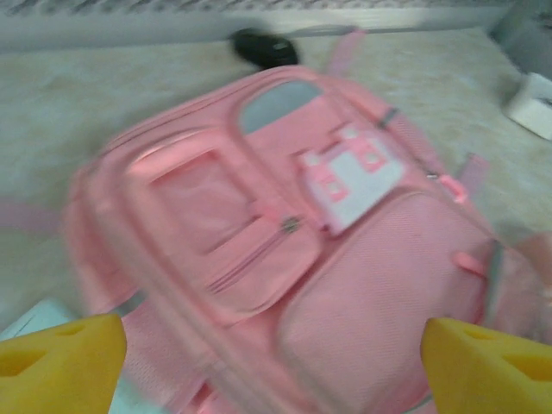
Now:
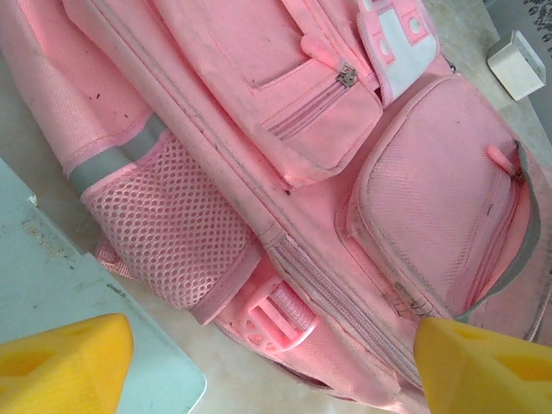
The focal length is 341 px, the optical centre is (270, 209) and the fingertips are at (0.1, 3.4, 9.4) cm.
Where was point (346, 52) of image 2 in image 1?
[293, 203]
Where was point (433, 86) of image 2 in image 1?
[391, 209]
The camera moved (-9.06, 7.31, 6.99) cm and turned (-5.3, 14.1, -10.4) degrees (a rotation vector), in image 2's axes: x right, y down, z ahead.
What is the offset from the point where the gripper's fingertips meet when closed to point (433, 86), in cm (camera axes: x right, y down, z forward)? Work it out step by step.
Match in image 1: (391, 209)
Lens distortion: small
Without the rotation = (391, 209) rotated by (5.3, -14.1, 10.4) degrees = (304, 192)
Disparity in x = 304 - 433 = -129 px
Pixels from centre = 304 - 270 = 34 px
Depth = (focal length · move right - pixels from centre · move ahead) / disparity = (341 · (-9.06) - 34 · 6.99) / (-129) = (-3089.46 - 237.66) / (-129) = -3327.12 / (-129) = 25.8 cm
Right of the camera ≈ 12.5 cm
Down from the camera ≈ -9.4 cm
From the fingertips = (right, down, depth) - fingertips = (12.5, -9.4, 25.8) - (0.1, 3.4, 9.4) = (12.4, -12.8, 16.4) cm
Is that point where the fingertips would close? no
